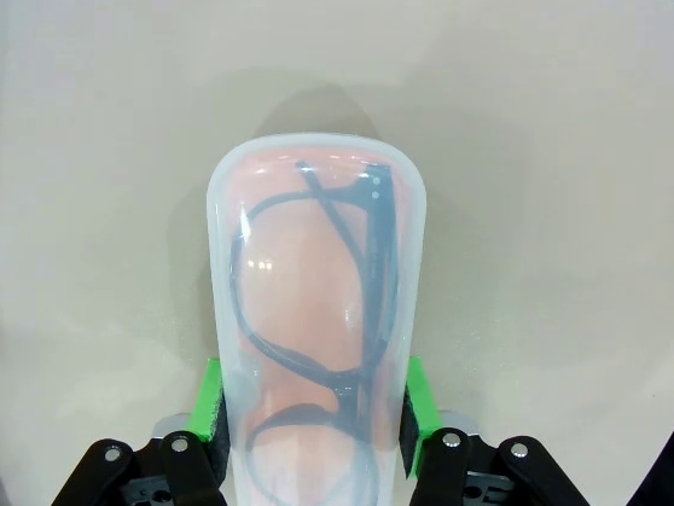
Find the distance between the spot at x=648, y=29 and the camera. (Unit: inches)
Close to 5.0 inches.
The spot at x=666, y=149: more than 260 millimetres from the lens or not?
No.
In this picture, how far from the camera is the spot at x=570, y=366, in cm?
It's 16.5 centimetres away.
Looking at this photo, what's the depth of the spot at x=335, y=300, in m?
0.121 metres.
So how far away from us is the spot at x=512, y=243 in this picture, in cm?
14.8 centimetres or so.
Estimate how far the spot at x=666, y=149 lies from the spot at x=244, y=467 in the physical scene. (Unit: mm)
Looks like 202 millimetres.
